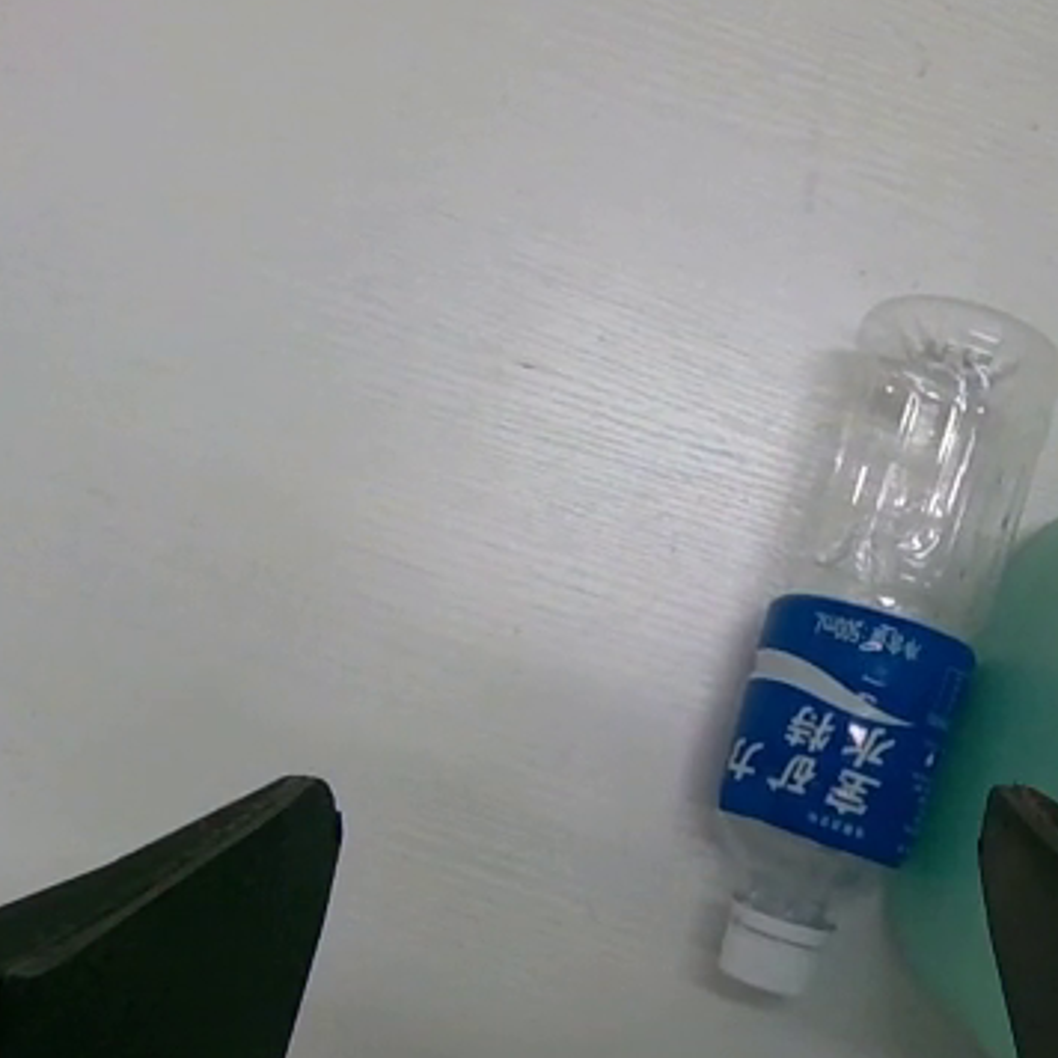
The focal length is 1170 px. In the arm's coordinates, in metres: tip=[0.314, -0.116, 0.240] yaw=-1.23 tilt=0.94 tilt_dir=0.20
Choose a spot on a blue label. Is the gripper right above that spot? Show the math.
Blue label: at (851, 693)
Going straight down, the gripper lands at: (551, 758)
Offset right in the picture ≈ 0.080 m
Offset up in the picture ≈ 0.019 m
Picture right, in the arm's axes = (cos(yaw), sin(yaw)) = (cos(-1.23), sin(-1.23)) = (0.334, -0.942)
Picture up, in the arm's axes = (-sin(yaw), cos(yaw)) = (0.942, 0.334)
Move = offset right * picture right + offset up * picture up = 0.080 * (0.334, -0.942) + 0.019 * (0.942, 0.334) = (0.045, -0.069) m
Goal = tip + move = (0.314, -0.116) + (0.045, -0.069) = (0.359, -0.185) m
Distance to move = sqrt(0.045^2 + (-0.069)^2) = 0.082 m
Lined up (within 0.02 m)? 0.082 >= 0.02, so no
